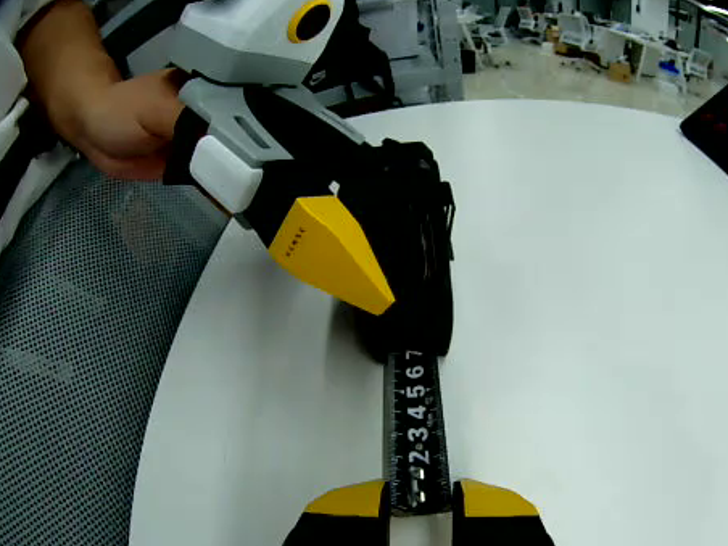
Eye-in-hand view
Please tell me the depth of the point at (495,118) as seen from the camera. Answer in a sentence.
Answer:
The estimated depth of the point at (495,118) from the camera is 35.6 cm.
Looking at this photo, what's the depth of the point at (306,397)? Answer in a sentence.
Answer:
Along the camera's viewing axis, the point at (306,397) is 16.2 cm out.
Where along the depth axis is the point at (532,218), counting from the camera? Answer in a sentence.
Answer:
The camera sees the point at (532,218) at a depth of 21.7 cm.
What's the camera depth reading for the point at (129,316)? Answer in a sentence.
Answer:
The range from the camera to the point at (129,316) is 22.2 cm.
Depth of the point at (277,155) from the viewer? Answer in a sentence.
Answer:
The camera is separated from the point at (277,155) by 13.9 cm.
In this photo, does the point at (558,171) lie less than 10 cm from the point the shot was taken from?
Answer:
Nope.
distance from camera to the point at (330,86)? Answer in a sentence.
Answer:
The depth of the point at (330,86) is 90.2 cm.
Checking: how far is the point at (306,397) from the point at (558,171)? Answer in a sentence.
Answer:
distance from the point at (306,397) to the point at (558,171) is roughly 26.6 cm
